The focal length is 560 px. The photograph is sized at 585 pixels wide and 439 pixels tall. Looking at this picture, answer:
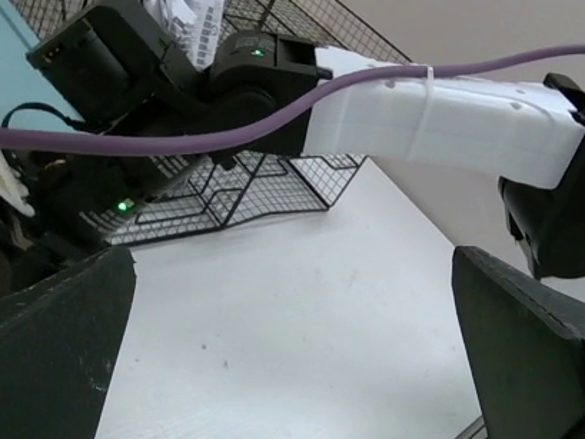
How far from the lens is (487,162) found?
0.367 meters

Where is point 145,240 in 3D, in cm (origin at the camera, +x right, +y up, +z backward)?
(-16.1, -2.3, -61.8)

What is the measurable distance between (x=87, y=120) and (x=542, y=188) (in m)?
0.301

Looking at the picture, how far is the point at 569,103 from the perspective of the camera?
373 millimetres

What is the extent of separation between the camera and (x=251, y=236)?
2.354ft

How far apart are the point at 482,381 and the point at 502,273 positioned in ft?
0.081

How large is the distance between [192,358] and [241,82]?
30.9cm

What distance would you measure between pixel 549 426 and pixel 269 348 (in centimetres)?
52.1

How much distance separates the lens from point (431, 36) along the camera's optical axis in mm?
966

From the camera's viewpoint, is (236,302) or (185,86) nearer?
(185,86)

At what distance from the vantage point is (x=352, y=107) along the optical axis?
0.341 metres

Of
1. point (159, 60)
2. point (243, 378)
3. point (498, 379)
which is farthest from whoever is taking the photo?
point (243, 378)

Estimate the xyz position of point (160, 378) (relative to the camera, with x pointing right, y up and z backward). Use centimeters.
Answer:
(-11.7, -14.1, -50.7)

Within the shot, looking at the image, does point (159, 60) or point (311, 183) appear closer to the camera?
point (159, 60)

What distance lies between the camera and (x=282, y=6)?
973 mm

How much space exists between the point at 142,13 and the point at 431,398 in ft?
1.734

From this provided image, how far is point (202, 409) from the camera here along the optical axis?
504 mm

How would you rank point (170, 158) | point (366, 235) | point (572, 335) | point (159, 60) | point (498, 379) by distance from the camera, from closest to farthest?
1. point (572, 335)
2. point (498, 379)
3. point (159, 60)
4. point (170, 158)
5. point (366, 235)

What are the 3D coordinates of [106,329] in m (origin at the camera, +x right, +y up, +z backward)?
(-0.043, -0.025, -0.132)

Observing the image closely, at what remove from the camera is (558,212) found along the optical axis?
1.228 ft

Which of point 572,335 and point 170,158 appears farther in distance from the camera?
point 170,158

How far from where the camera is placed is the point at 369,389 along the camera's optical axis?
621 millimetres

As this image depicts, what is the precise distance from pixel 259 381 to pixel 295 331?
0.090 meters
